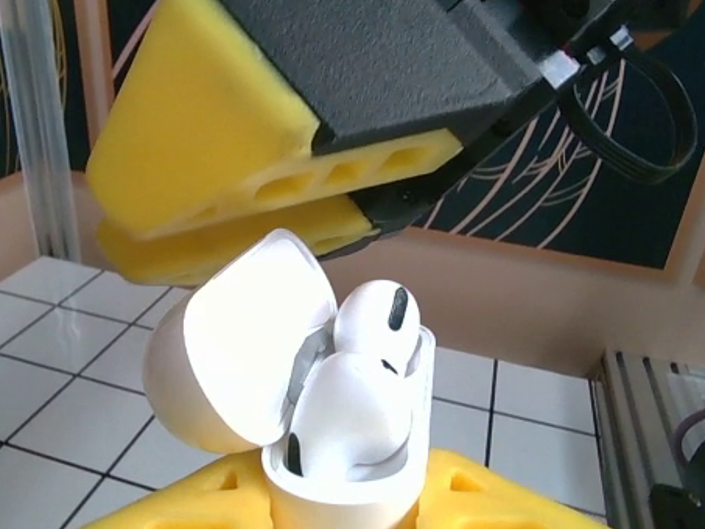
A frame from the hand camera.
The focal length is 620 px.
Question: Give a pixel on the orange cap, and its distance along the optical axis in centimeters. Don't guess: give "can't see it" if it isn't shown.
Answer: can't see it

Question: I'd like the distance from the camera to the smooth rounded lid. Report lengths in centimeters. No need to be exact. Reply in plain English. Don't guess: give "can't see it" if it isn't shown.
Answer: The distance between the camera and the smooth rounded lid comes out to 8 centimeters.

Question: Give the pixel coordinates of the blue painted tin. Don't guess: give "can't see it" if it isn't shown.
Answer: can't see it

Question: What's the distance from my viewpoint to pixel (126, 41)? Report lengths in centimeters. No need to be exact. Reply in plain English.
Answer: In camera coordinates, pixel (126, 41) has a depth of 71 centimeters.

